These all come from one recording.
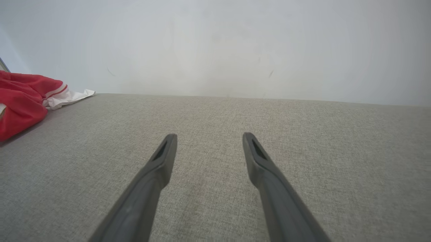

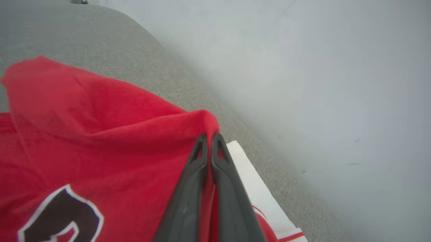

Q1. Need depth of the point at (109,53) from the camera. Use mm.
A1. Roughly 181 millimetres.

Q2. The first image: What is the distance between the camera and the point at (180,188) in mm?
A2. Roughly 149 millimetres.

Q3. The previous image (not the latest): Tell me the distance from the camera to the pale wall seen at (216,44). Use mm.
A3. Roughly 417 millimetres.

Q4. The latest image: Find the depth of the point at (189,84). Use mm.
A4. Roughly 211 millimetres.

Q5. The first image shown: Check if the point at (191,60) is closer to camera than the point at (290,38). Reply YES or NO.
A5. NO.

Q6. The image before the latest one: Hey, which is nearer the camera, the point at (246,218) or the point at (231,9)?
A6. The point at (246,218).

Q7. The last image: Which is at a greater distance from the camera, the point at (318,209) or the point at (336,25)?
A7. The point at (336,25).

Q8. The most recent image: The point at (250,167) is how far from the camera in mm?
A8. Roughly 164 millimetres.

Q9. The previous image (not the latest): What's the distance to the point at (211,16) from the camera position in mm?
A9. Roughly 390 millimetres.

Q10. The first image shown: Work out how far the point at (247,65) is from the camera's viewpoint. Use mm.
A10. Roughly 417 millimetres.

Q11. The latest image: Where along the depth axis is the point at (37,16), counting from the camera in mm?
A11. Roughly 176 millimetres.

